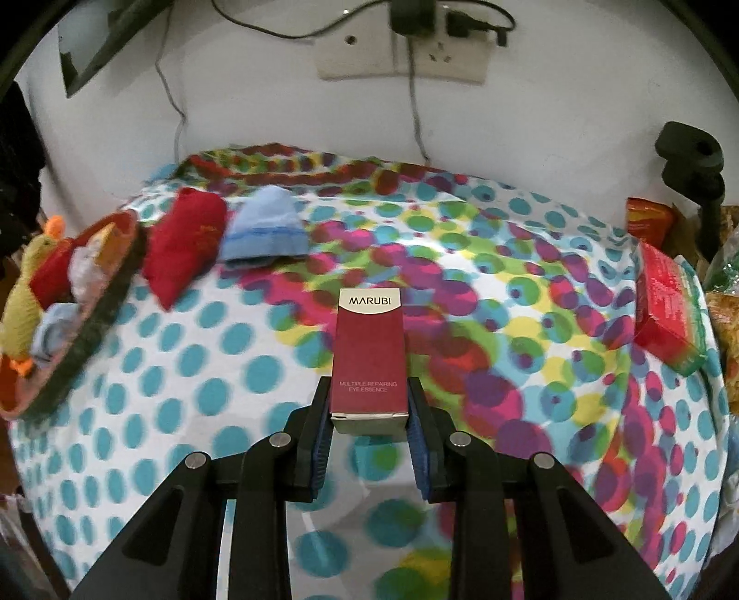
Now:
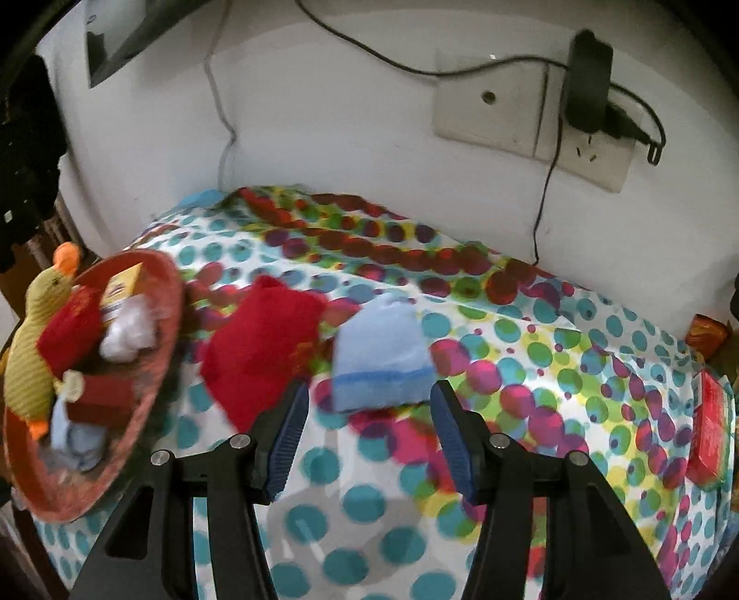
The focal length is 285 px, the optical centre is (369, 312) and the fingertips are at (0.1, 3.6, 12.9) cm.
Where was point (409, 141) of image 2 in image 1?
[305, 90]
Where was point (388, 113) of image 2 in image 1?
[285, 73]
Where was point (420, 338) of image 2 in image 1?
[291, 209]
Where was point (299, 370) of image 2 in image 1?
[205, 248]
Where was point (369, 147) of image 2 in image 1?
[277, 102]
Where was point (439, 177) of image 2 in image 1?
[330, 112]
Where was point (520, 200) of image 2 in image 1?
[397, 112]
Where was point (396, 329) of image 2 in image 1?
[267, 203]
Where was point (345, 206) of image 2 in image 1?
[266, 152]
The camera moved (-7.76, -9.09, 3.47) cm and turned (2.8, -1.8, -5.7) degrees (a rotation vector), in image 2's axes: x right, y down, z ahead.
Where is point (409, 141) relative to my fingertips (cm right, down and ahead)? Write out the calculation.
Match in image 1: (305, 90)
Lens distortion: too large to triangulate
Depth ~ 21.9 cm
Right of the camera ~ 3.6 cm
Down from the camera ~ -15.2 cm
From the fingertips = (right, down, depth) - fingertips = (3.6, -15.2, 21.9) - (0.1, 3.6, 12.9) = (3.5, -18.8, 9.0) cm
Would closing now pinch that exact spot? no
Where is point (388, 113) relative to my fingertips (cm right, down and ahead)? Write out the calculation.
Match in image 1: (285, 73)
Lens distortion: too large to triangulate
Depth ~ 20.6 cm
Right of the camera ~ 1.6 cm
Down from the camera ~ -17.6 cm
From the fingertips = (right, down, depth) - fingertips = (1.6, -17.6, 20.6) - (0.1, 3.6, 12.9) = (1.5, -21.2, 7.7) cm
Would closing now pinch that exact spot? no
